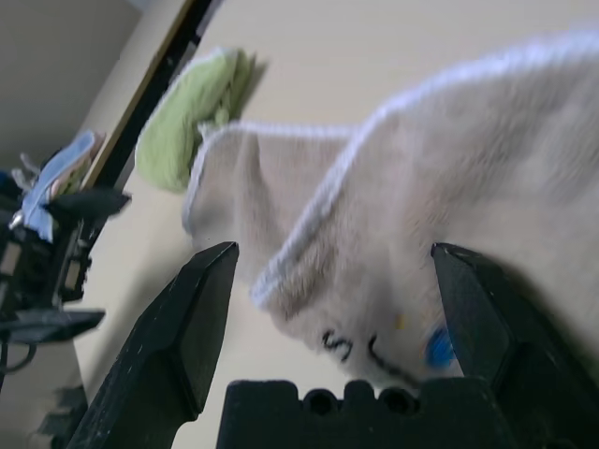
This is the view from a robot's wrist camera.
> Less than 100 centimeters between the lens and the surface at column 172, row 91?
yes
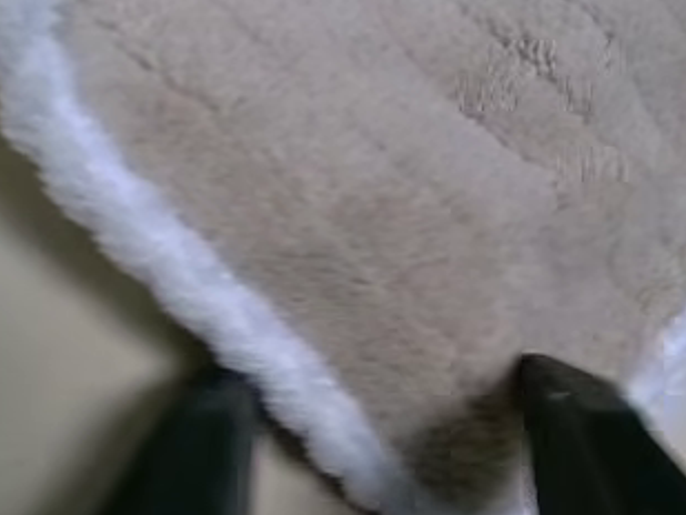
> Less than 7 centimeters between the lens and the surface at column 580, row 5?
no
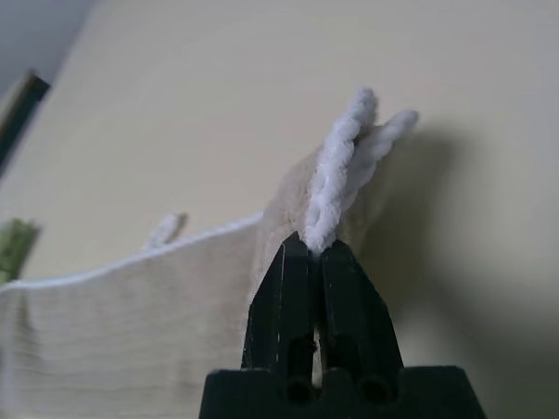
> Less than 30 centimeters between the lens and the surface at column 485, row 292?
yes
